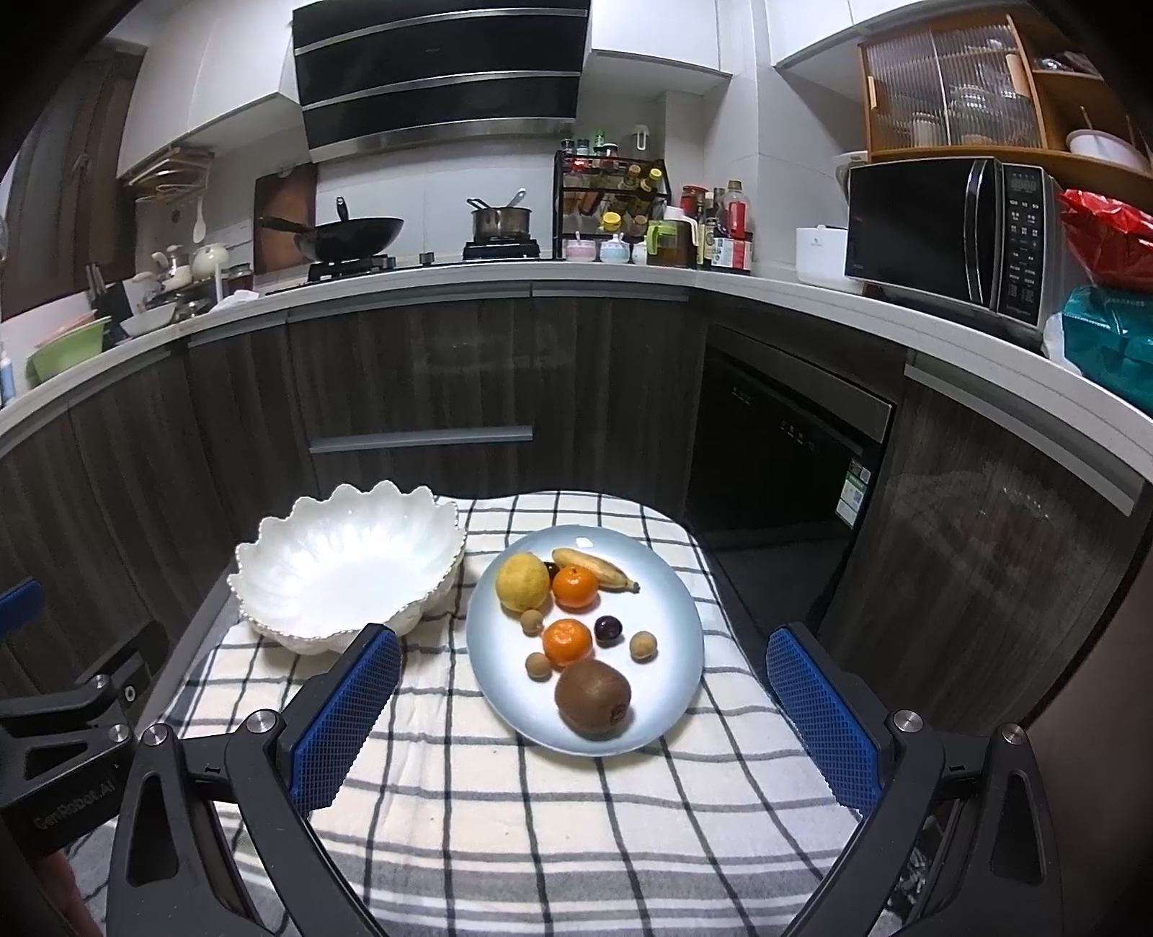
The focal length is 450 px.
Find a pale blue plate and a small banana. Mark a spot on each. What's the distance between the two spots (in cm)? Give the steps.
Pale blue plate: pixel (669, 576), depth ~ 48.3 cm
Small banana: pixel (596, 569), depth ~ 48.6 cm
Gap in the image plane ~ 8.2 cm
Depth gap = 48.6 - 48.3 = 0.3 cm
Total distance = sqrt(gap in the image plane**2 + depth gap**2) = sqrt(8.2**2 + 0.3**2) = 8.2 cm
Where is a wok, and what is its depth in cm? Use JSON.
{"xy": [346, 237], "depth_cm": 90.9}
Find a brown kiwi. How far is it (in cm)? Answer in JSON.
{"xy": [591, 698], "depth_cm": 31.6}
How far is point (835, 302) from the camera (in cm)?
46.8
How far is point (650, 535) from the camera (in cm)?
59.4
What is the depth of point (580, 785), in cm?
29.0
